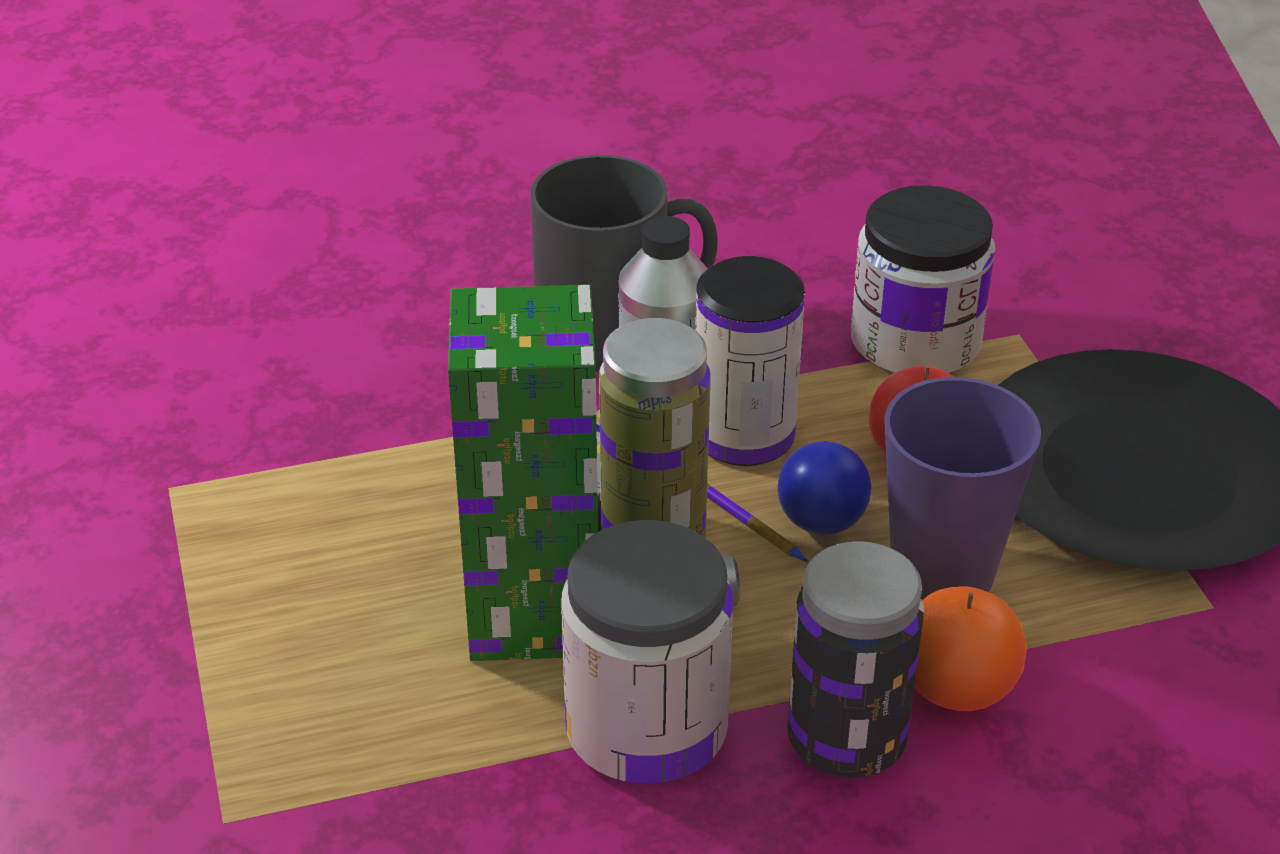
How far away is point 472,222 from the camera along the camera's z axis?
4.888 ft

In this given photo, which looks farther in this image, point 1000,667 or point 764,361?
point 764,361

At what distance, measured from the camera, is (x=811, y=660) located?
3.398 feet

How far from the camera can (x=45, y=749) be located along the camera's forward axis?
109.8cm

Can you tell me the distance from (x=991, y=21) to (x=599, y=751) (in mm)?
899

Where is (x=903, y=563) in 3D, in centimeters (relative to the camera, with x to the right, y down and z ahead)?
(13.6, 7.0, 103.6)

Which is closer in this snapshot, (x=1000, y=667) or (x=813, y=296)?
(x=1000, y=667)

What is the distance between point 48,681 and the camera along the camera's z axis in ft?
3.729

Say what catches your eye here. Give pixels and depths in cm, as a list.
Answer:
- box (522, 458): 105.2 cm
- jar (654, 424): 112.4 cm

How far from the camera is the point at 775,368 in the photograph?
4.031ft

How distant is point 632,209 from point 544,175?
0.071 metres

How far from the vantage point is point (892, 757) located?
1.078 metres

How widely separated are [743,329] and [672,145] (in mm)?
403

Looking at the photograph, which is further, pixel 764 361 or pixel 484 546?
pixel 764 361

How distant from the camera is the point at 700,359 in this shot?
1121mm

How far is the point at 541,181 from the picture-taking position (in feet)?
4.361

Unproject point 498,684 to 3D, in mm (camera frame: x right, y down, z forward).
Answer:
(-80, 145, 1135)

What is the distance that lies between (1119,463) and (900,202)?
0.222 meters
